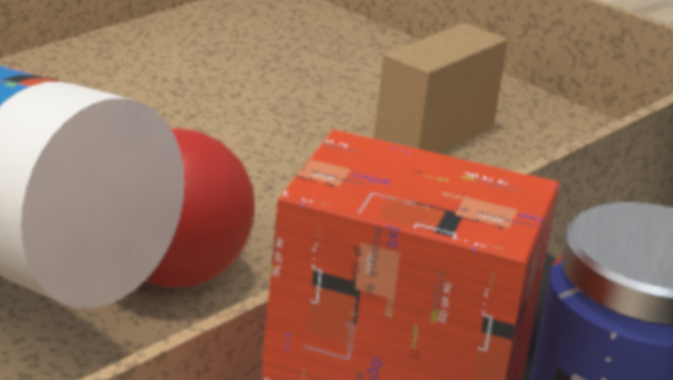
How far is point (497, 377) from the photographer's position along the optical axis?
48.4 cm

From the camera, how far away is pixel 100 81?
0.92 metres

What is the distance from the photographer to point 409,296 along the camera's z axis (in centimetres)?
48.1

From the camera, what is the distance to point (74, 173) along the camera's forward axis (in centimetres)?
55.0

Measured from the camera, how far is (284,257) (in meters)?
0.49

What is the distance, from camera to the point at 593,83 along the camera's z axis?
94.4 centimetres

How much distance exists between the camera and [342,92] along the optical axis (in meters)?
0.94

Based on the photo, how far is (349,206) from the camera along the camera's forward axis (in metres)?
0.48
